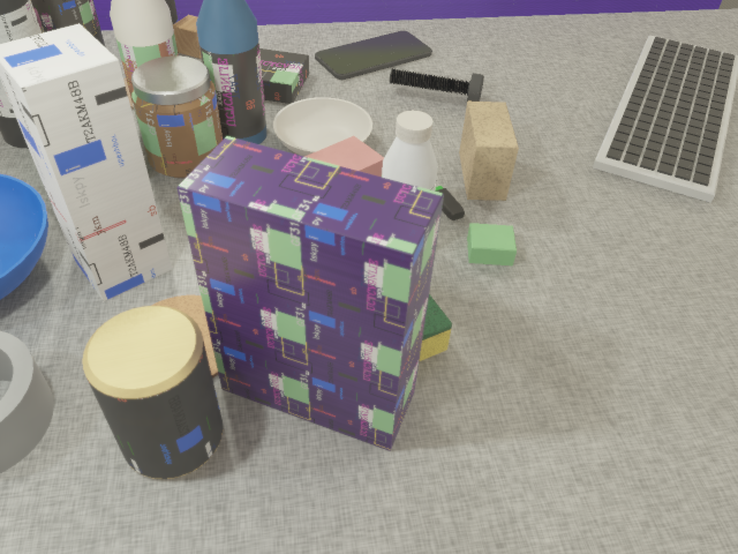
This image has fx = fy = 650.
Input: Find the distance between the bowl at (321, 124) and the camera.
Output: That's 779 millimeters.
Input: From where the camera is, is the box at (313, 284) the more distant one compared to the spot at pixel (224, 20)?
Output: nope
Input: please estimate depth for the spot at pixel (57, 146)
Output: 467 millimeters or so.
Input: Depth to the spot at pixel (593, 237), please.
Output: Approximately 663 millimeters.
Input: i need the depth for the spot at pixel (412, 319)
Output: I'd estimate 400 millimeters.
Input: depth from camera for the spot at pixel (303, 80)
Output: Somewhere near 851 millimeters.
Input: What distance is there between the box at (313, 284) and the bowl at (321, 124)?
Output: The distance is about 436 millimeters.
